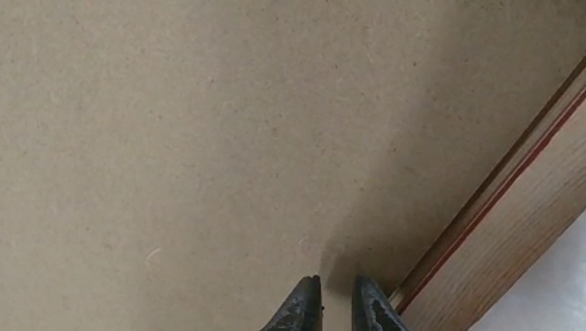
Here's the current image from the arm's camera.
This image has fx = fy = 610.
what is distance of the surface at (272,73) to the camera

approximately 139 millimetres

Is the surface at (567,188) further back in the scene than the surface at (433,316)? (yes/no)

no

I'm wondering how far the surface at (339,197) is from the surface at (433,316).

approximately 36 millimetres

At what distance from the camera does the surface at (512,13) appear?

approximately 113 millimetres

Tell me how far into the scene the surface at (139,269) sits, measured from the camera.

approximately 180 millimetres

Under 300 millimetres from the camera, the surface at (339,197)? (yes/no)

yes

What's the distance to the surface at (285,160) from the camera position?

approximately 146 millimetres

